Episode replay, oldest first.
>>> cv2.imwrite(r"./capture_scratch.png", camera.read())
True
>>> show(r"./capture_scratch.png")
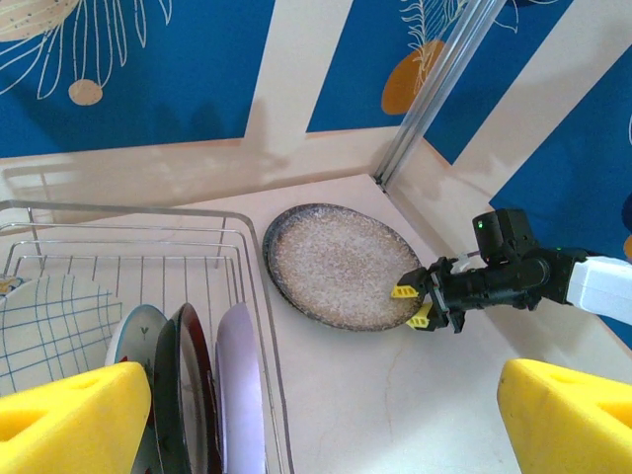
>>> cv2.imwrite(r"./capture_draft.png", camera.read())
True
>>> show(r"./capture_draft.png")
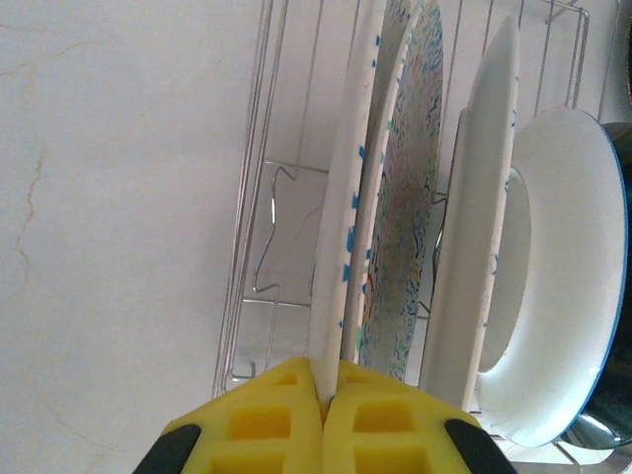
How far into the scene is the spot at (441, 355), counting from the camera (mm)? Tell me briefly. About 128 millimeters.
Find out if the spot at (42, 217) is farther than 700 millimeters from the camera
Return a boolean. false
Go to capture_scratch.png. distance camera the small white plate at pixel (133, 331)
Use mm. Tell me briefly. Roughly 332 millimeters.
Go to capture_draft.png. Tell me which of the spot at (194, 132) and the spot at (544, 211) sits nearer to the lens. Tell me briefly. The spot at (544, 211), by the look of it.
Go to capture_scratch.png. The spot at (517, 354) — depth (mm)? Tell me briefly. 709 millimeters, roughly.
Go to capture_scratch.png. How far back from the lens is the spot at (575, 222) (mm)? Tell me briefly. 647 millimeters, roughly.
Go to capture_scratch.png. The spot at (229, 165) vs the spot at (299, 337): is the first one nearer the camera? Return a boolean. false
